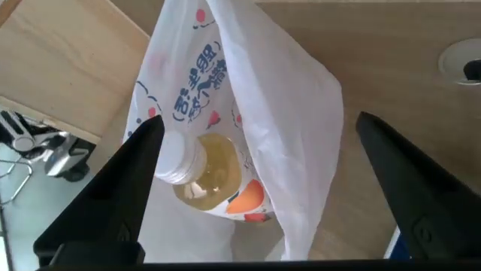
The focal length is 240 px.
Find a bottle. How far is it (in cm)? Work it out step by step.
Pixel: (207, 168)
Edge pixels: (207, 212), (227, 138)
Span in pixels = sqrt((227 - 207)^2 + (212 - 138)^2) = 77 px
Physical span ≈ 6.5 cm
Distance = focal length * physical span / span in pixels = 240 * 6.5 / 77 = 20.3 cm
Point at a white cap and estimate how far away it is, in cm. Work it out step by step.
Pixel: (183, 155)
Edge pixels: (176, 184), (188, 136)
Span in pixels = sqrt((188 - 176)^2 + (184 - 136)^2) = 49 px
Physical span ≈ 3.7 cm
Distance = focal length * physical span / span in pixels = 240 * 3.7 / 49 = 18.1 cm
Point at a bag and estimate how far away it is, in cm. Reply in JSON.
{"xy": [233, 82], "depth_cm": 19.6}
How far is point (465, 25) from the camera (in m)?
0.295
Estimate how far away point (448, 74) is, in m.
0.279
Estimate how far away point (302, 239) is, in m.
0.169
